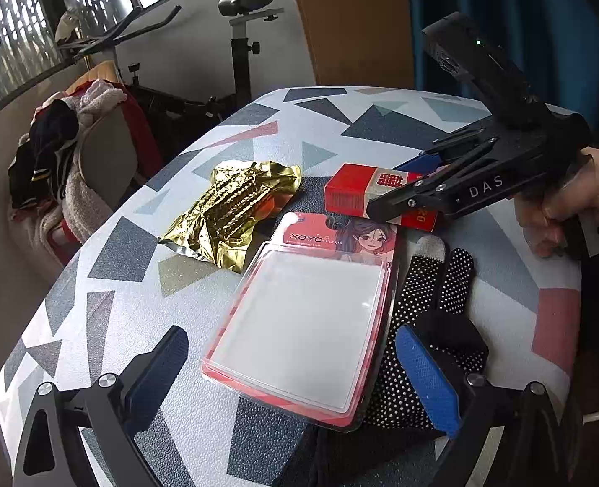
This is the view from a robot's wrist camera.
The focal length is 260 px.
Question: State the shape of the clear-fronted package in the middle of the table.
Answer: Flat rectangle with rounded corners

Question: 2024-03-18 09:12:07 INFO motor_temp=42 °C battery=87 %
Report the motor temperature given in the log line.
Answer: 42 °C

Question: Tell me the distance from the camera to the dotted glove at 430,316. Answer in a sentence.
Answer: The camera's distance to the dotted glove at 430,316 comes out to 128 mm.

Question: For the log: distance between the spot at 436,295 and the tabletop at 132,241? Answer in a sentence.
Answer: A straight line from the spot at 436,295 to the tabletop at 132,241 would be 328 mm long.

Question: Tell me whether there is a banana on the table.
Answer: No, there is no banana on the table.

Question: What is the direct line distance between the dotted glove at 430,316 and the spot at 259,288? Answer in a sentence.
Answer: distance from the dotted glove at 430,316 to the spot at 259,288 is roughly 115 mm

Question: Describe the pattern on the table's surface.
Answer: It has scattered angular geometric shapes in dark blue, grey and pink on a pale background.

